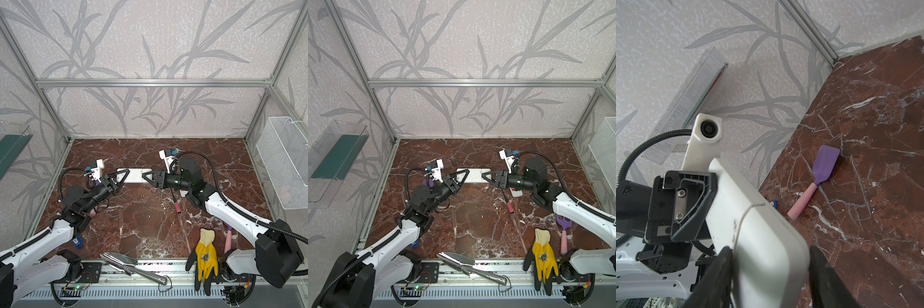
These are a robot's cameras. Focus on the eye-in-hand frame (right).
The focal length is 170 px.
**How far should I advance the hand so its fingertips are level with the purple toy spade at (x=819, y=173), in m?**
0.319 meters

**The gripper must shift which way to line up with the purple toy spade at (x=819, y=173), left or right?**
right

